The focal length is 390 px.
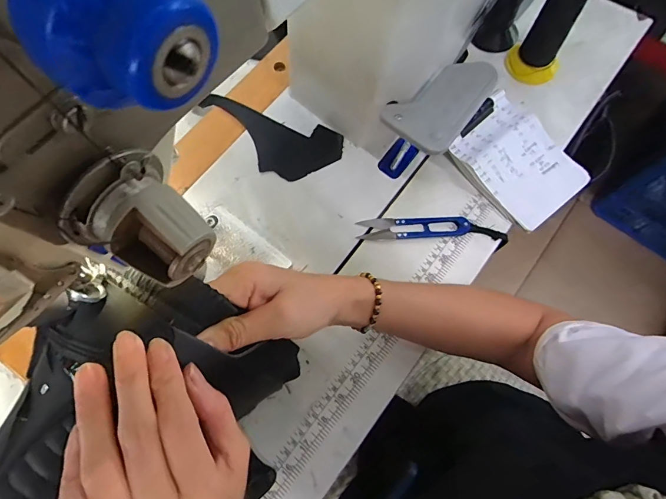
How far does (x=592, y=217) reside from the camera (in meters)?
1.455

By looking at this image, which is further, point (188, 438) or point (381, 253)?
point (381, 253)

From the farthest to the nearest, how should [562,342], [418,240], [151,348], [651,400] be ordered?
[418,240] > [562,342] > [651,400] > [151,348]

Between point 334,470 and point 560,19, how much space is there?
0.523 meters

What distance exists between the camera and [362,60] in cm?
33.5

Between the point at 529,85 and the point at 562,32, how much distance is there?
7.0 centimetres

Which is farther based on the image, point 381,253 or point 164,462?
point 381,253

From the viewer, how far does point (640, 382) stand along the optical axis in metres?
0.245

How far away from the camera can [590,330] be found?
307 mm

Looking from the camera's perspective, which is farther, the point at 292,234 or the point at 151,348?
the point at 292,234

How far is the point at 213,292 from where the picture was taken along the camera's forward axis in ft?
0.733

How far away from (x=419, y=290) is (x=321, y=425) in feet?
0.526

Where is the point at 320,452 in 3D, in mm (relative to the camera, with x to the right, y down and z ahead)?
(-12, 188, 363)

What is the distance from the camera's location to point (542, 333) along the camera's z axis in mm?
343

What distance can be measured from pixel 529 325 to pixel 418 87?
0.237 m

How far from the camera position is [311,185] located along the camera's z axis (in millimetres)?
435

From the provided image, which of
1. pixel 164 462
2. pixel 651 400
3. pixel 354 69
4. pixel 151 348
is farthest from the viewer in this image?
pixel 354 69

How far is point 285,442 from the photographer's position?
36.7 cm

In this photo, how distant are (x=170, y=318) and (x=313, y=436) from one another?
0.725 feet

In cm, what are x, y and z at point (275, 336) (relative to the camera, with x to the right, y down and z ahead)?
(-3.5, 5.3, 23.9)

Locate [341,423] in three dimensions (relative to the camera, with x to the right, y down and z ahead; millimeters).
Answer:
(8, 164, 371)

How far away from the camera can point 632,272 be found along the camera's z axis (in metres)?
1.289

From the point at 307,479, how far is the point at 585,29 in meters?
0.789
